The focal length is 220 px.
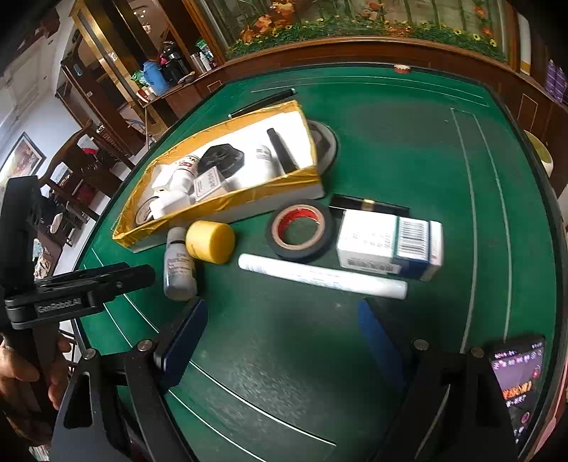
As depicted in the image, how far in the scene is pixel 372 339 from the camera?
8.8 cm

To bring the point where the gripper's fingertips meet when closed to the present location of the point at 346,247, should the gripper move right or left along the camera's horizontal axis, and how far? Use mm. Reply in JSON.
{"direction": "right", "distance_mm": 42}

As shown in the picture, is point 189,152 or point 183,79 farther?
point 183,79

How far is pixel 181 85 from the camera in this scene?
1.172 meters

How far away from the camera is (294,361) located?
14.7 cm

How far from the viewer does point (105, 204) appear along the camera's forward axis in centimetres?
235.9

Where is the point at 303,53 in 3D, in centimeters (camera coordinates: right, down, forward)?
(11.3, -103.2, 88.3)

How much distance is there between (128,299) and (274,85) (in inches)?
21.44

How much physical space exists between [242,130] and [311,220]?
0.212m

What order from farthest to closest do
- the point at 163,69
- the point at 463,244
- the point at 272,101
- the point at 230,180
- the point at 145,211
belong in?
the point at 163,69 → the point at 272,101 → the point at 145,211 → the point at 230,180 → the point at 463,244

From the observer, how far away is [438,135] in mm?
213

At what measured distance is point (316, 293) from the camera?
6.68 inches

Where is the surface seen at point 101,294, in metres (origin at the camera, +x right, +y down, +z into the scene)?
(-0.113, 0.034, 0.096)

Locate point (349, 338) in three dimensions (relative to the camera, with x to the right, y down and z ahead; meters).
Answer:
(0.049, 0.074, 0.143)

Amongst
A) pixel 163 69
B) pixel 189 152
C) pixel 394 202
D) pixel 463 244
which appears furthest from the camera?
pixel 163 69

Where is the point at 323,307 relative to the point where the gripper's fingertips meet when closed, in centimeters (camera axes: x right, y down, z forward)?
(3.0, 1.7, 3.3)

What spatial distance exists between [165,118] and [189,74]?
77.1 centimetres

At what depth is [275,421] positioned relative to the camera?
0.405 feet

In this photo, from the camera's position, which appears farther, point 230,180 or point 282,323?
point 230,180

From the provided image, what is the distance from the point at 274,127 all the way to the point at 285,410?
0.337 m

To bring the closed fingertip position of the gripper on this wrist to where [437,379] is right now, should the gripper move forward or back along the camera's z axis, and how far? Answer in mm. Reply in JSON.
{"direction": "back", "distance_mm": 83}

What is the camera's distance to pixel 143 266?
15.2 cm

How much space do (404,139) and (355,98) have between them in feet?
0.475

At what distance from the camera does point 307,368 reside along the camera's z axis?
0.464 ft

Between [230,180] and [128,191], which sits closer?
[230,180]

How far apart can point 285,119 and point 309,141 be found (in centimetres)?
13.0

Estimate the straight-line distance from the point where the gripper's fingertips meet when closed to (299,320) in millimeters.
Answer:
45
